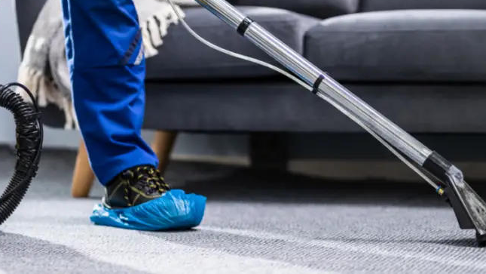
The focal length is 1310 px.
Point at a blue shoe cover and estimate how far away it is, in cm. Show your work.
Location: (155, 213)
Edge pixels: (91, 220), (205, 208)
Span in the image = √((205 − 91)² + (220 − 208)²) = 115 px
Physical span ≈ 28.1 cm
Distance from the camera = focal length × physical span ÷ span in the image = 1310 × 28.1 ÷ 115 = 320.1 cm
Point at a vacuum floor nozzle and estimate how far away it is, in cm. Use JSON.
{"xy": [473, 210], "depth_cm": 294.6}
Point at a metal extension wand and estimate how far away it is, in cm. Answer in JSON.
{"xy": [263, 41], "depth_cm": 304.2}
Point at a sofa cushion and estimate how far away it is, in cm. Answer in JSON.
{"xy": [441, 47], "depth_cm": 379.3}
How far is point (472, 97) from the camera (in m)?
3.83
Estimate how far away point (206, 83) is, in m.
4.01
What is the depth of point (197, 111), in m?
4.00
